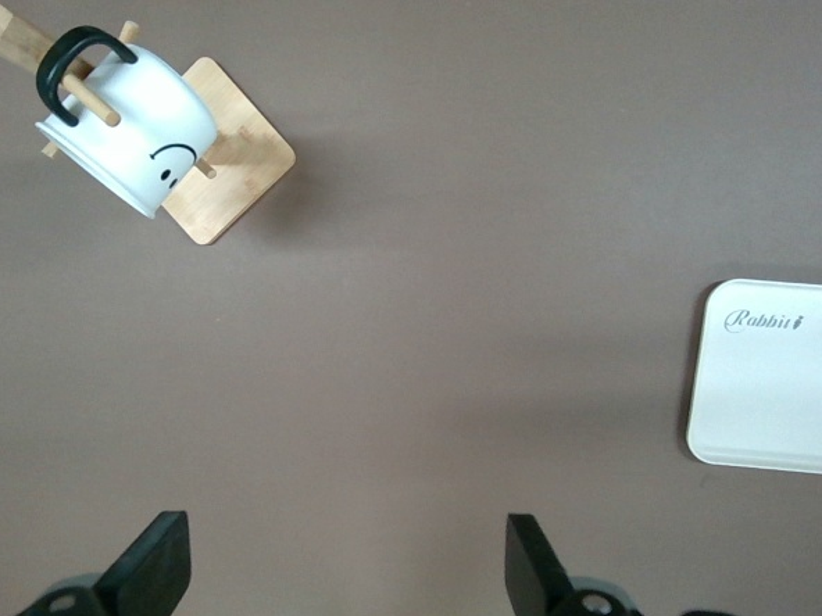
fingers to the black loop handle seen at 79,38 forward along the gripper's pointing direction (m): 0.18
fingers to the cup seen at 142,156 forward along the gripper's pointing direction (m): 0.21
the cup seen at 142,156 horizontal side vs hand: left
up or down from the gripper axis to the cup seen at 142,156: up
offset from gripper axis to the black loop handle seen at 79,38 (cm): 17 to the left and 23 up
